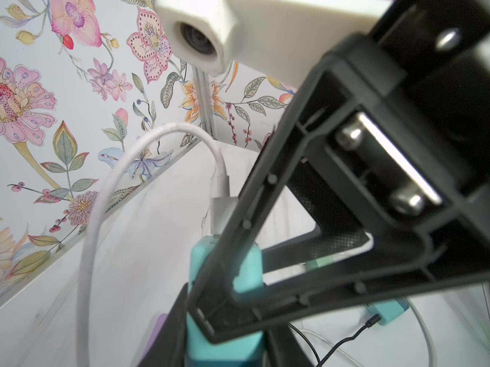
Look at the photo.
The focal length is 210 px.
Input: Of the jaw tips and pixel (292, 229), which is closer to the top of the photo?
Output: Pixel (292, 229) is nearer the top of the photo than the jaw tips.
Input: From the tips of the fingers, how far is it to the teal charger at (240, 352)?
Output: It's 30 mm.
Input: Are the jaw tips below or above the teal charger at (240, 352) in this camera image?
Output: The jaw tips appear above the teal charger at (240, 352) in the camera image.
